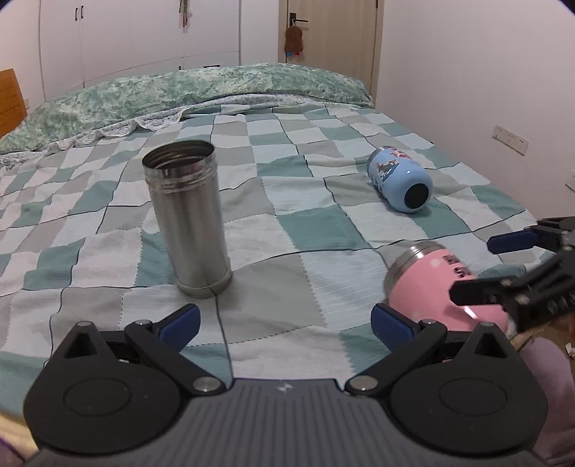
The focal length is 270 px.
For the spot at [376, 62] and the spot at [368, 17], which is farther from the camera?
The spot at [376, 62]
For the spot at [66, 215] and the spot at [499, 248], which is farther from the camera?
The spot at [66, 215]
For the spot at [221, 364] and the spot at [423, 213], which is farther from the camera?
The spot at [423, 213]
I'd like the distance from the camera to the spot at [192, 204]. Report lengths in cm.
Roughly 19.7cm
